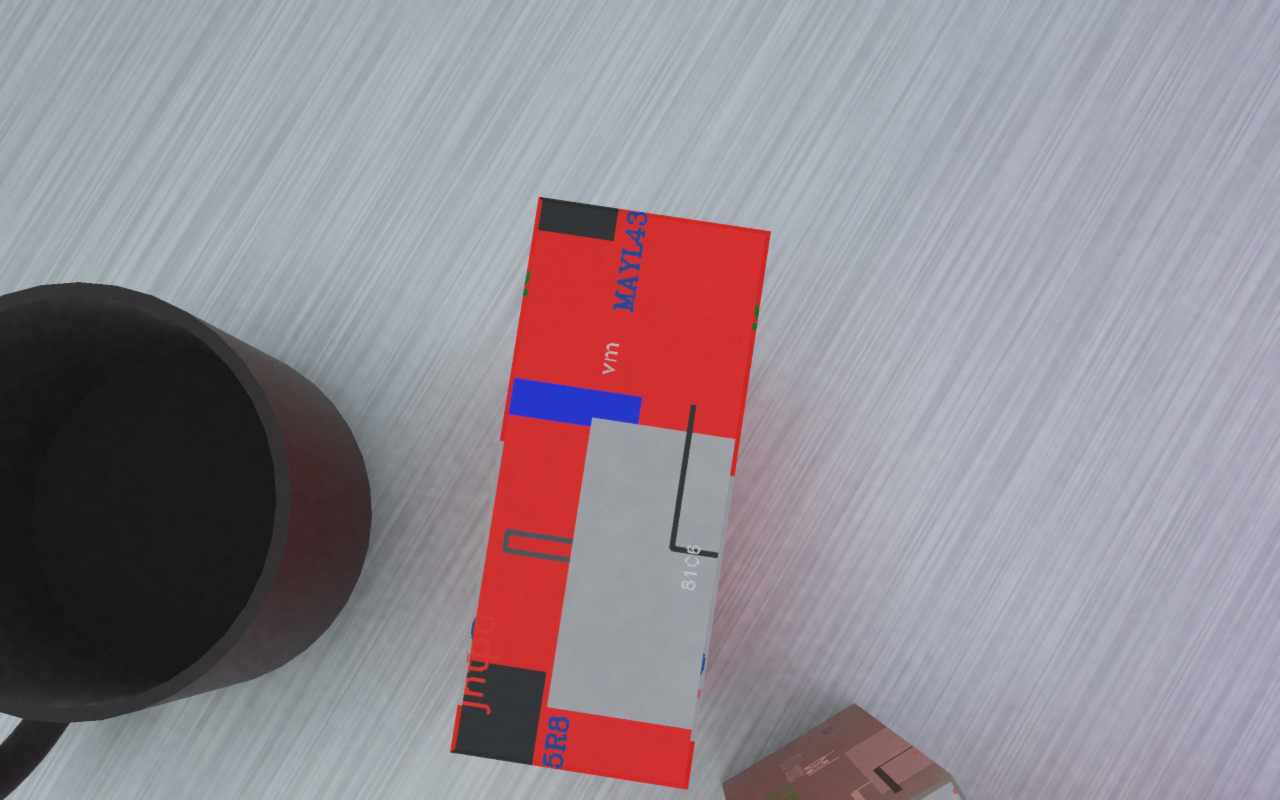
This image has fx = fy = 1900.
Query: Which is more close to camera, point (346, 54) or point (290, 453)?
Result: Point (290, 453).
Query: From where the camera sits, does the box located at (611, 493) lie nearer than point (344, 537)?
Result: Yes.
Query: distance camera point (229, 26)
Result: Approximately 49.8 cm.
